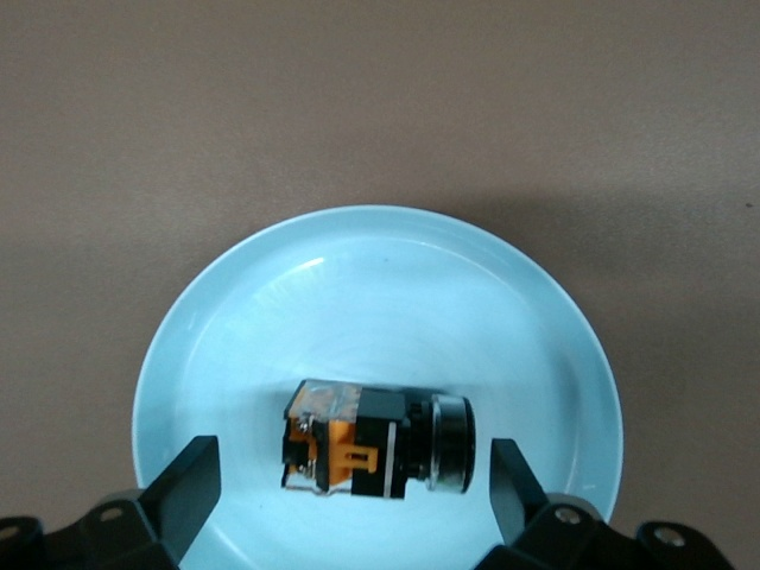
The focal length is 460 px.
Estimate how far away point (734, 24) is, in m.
0.169
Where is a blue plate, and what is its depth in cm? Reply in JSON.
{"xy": [362, 293], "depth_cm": 17.6}
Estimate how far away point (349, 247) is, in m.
0.172
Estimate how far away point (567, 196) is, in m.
0.178
